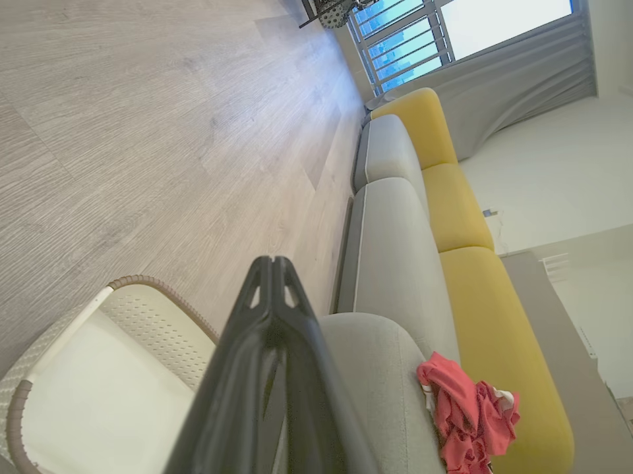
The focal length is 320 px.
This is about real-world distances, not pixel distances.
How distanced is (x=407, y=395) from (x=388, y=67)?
3731 millimetres

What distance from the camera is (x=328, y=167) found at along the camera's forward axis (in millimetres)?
1742

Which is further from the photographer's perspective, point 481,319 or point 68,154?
point 481,319

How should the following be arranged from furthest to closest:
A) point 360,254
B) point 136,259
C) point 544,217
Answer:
point 544,217, point 360,254, point 136,259

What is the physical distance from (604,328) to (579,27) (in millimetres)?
2835

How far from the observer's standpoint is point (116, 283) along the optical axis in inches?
14.03

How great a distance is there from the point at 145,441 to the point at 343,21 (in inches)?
135.13

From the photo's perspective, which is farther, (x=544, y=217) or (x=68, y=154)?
(x=544, y=217)

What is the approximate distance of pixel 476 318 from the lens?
1621 mm

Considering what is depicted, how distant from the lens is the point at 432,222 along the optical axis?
2319mm

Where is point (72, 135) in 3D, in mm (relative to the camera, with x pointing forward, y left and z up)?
(491, 412, 172)

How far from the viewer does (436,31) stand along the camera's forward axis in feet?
10.972

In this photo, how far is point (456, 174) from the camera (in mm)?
2743

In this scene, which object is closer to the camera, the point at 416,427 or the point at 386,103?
the point at 416,427

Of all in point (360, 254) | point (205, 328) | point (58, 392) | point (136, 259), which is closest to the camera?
point (58, 392)

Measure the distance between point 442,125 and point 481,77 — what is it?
91.8cm

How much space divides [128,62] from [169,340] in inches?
23.63

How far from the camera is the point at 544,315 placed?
1.803m

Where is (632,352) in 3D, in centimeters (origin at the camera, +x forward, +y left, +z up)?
(178.8, -164.9, -60.6)

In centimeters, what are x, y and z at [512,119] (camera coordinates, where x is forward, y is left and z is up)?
(340.0, -197.1, 119.8)

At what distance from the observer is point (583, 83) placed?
3.298 m

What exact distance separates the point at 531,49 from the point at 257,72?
320.0 cm

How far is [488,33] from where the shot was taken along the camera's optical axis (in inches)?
129.82
